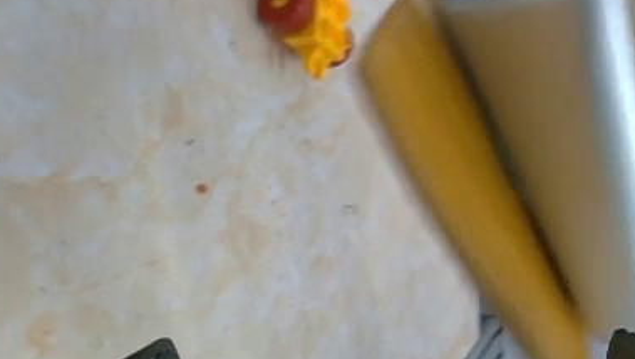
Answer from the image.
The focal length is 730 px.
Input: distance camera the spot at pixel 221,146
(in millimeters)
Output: 359 mm
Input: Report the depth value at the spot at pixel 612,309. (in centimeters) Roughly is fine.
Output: 17 cm
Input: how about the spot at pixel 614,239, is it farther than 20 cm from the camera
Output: no
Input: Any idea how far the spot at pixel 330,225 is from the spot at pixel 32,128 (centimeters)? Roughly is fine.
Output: 22 cm
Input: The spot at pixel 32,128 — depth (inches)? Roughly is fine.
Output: 10 in
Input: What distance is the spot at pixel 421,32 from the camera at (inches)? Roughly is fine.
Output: 6 in
